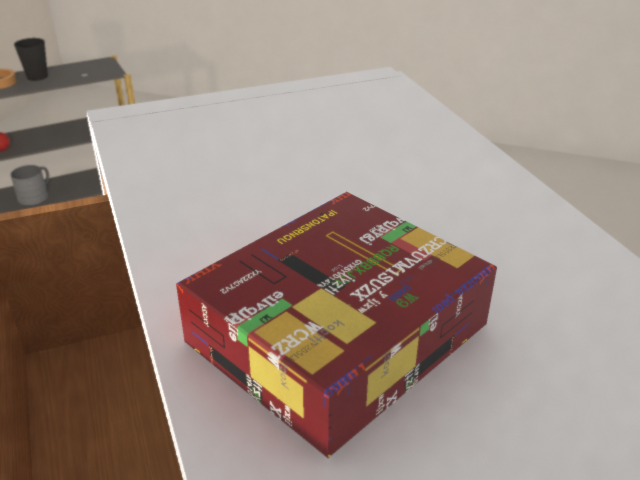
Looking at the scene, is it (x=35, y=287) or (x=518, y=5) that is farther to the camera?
(x=518, y=5)

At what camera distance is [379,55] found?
3655mm

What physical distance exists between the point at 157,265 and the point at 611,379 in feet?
0.585

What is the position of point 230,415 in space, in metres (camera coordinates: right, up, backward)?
(-0.029, -0.056, -0.224)

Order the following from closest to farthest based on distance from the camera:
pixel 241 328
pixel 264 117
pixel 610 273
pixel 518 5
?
pixel 241 328 → pixel 610 273 → pixel 264 117 → pixel 518 5

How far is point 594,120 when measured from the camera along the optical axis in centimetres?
348.8

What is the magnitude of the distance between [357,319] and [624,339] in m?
0.105

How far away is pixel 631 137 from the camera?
347.6 centimetres

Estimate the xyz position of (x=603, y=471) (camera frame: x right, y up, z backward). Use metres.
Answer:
(0.084, -0.069, -0.207)

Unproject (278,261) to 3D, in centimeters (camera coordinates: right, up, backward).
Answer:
(-1.5, -0.8, -24.5)

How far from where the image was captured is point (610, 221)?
3.098 m

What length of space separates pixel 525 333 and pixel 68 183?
2.204 m

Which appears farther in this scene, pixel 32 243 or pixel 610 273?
pixel 32 243

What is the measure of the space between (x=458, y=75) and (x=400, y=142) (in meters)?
3.362

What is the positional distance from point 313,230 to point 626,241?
9.874ft

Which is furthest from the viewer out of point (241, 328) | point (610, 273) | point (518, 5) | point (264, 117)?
point (518, 5)

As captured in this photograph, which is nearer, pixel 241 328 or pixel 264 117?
pixel 241 328

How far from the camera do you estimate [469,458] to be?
0.211 meters

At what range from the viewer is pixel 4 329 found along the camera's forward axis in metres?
0.387

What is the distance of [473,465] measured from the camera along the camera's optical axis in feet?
0.685

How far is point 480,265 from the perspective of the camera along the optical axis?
9.57 inches

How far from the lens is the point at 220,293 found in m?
0.230

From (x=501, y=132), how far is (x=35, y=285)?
11.462ft
